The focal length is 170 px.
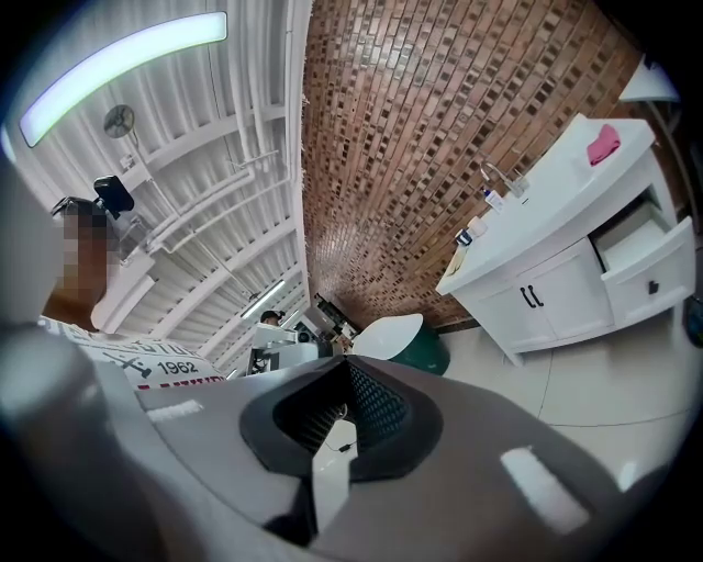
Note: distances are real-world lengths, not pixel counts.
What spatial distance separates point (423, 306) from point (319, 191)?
211.2 centimetres

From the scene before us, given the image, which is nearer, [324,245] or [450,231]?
[450,231]

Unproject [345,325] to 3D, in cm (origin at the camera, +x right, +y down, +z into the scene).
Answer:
(-6.8, 128.8, 417.1)

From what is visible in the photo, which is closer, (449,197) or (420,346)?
(449,197)

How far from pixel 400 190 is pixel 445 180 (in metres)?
0.406

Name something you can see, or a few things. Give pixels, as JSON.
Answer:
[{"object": "drawer", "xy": [647, 263]}]

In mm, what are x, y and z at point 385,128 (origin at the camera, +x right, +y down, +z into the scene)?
(284, -1129, 1009)

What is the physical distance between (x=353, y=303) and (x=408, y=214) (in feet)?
8.978

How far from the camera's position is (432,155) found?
91.4cm

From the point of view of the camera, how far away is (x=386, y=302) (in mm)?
2629

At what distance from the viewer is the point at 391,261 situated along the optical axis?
1.953 m

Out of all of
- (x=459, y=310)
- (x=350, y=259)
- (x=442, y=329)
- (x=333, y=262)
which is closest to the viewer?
(x=459, y=310)

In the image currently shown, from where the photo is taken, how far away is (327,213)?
2.348m

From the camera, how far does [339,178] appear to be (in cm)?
172.5

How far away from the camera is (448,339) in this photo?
1.686 m

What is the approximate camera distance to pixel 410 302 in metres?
2.142

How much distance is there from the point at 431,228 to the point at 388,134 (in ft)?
2.757

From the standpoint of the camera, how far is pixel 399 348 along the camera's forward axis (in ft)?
4.387
